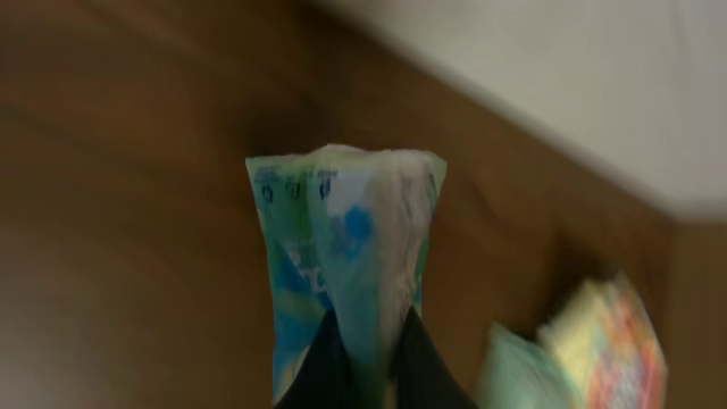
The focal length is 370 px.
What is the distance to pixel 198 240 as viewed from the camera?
0.190 metres

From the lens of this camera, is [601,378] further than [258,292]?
Yes

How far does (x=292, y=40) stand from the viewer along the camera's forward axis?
0.717 ft

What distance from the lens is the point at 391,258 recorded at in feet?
0.261

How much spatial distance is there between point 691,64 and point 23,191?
1.364 ft

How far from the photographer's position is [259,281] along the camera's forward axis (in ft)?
0.677

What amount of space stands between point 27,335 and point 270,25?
0.191 m

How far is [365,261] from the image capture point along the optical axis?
0.079 metres

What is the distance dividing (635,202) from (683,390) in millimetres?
236

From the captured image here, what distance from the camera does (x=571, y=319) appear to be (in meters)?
0.342

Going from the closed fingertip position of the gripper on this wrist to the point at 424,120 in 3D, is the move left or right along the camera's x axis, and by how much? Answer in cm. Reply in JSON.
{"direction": "right", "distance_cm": 4.7}

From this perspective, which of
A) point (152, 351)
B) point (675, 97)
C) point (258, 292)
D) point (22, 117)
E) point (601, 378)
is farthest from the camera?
point (601, 378)

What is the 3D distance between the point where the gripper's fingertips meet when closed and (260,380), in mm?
140

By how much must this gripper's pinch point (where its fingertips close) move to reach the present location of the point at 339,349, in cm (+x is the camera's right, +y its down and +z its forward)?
(-0.4, -0.6, -2.3)

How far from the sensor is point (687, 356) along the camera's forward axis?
45.7 cm

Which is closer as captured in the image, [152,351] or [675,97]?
[152,351]

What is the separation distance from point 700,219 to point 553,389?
0.368 m

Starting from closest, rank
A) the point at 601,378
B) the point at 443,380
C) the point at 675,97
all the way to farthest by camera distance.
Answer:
the point at 443,380 → the point at 675,97 → the point at 601,378

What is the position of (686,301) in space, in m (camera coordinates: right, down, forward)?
(0.424, 0.128, 0.474)

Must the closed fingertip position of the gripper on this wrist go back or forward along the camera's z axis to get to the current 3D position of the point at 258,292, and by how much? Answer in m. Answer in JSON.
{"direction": "forward", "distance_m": 0.111}

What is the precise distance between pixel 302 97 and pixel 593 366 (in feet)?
1.138

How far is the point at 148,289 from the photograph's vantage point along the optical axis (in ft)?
0.586

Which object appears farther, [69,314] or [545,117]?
[545,117]

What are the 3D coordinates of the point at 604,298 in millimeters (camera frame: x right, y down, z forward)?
(237, 92, 354)

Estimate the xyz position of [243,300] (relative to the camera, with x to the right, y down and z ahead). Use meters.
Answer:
(-0.064, 0.054, 0.202)

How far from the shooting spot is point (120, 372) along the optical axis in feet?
0.564

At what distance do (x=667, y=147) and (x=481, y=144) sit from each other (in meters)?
0.222
